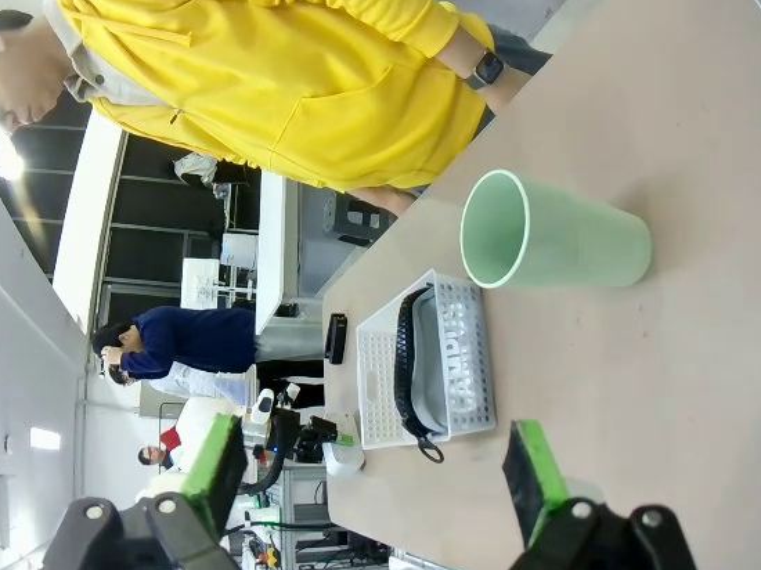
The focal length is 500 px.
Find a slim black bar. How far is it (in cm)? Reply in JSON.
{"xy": [335, 338], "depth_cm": 115.1}
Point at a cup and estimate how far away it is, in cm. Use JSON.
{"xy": [552, 245], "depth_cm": 32.9}
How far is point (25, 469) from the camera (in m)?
3.08
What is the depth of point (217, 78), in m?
0.66
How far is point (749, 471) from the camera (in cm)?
26.0
